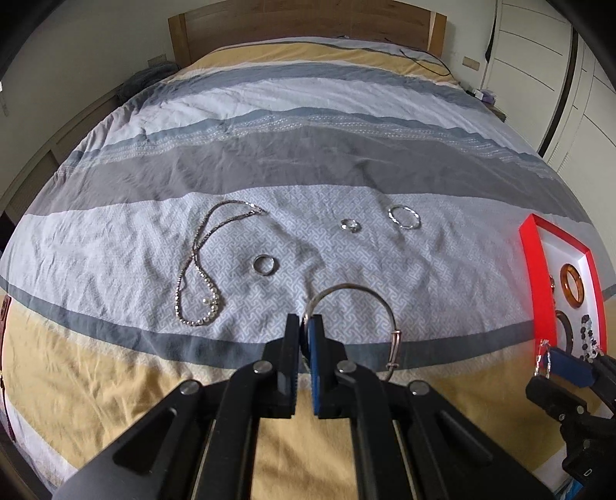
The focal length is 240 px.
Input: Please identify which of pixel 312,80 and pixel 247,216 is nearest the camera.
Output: pixel 247,216
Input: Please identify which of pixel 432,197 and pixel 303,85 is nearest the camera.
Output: pixel 432,197
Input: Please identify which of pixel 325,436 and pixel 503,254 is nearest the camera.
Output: pixel 325,436
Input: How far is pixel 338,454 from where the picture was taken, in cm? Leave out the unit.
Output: 12.5
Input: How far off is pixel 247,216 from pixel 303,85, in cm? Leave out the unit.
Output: 52.5
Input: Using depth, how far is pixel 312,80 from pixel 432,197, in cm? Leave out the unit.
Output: 57.8
